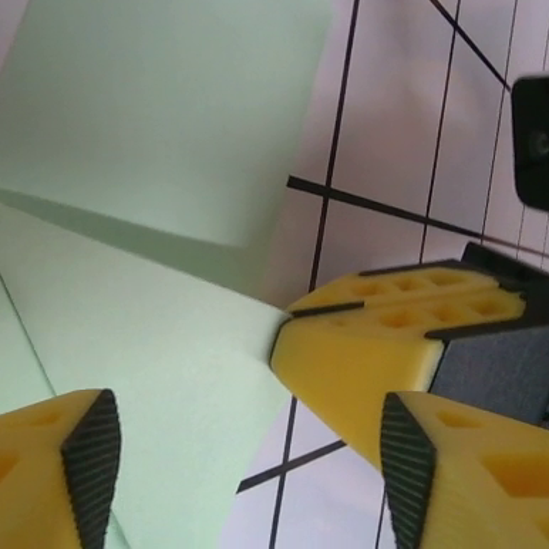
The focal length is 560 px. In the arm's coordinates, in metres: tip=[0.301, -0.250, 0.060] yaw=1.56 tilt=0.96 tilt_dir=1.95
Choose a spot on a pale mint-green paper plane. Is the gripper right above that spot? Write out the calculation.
Pale mint-green paper plane: pixel (97, 263)
Where the gripper would land: (67, 345)
Error right in the picture ≈ 0.009 m
Error up in the picture ≈ 0.016 m
Picture right, in the arm's axes = (cos(yaw), sin(yaw)) = (cos(1.56), sin(1.56)) = (0.011, 1.000)
Picture up, in the arm's axes = (-sin(yaw), cos(yaw)) = (-1.000, 0.011)
Move = error right · picture right + error up · picture up = 0.009 · (0.011, 1.000) + 0.016 · (-1.000, 0.011) = (-0.016, 0.009) m
Target = tip + move = (0.301, -0.250) + (-0.016, 0.009) = (0.285, -0.241) m
Length of the move = √((-0.016)² + 0.009²) = 0.018 m
Lined up (within 0.02 m)? 0.018 < 0.02, so yes
